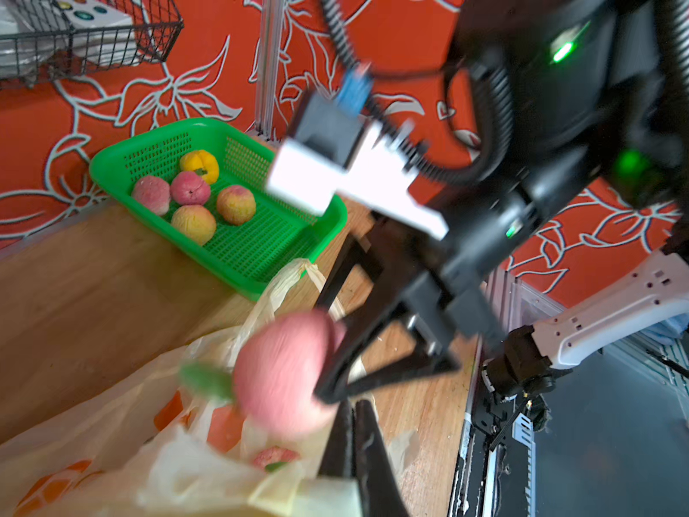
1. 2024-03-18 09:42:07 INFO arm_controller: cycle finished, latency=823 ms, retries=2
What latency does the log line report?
823 ms
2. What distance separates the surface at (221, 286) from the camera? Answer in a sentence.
Seen from the camera, the surface at (221, 286) lies at a depth of 499 millimetres.
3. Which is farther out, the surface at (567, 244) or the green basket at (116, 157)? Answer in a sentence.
Between the surface at (567, 244) and the green basket at (116, 157), the greater distance from the camera belongs to the surface at (567, 244).
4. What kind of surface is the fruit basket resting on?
A light brown wooden tabletop
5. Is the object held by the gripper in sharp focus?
No, it looks blurry, while the fruit in the basket is clearer.
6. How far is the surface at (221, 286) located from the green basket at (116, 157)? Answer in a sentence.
The distance separating the surface at (221, 286) and the green basket at (116, 157) is roughly 255 millimetres.
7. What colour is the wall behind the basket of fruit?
Orange-red with white line patterns
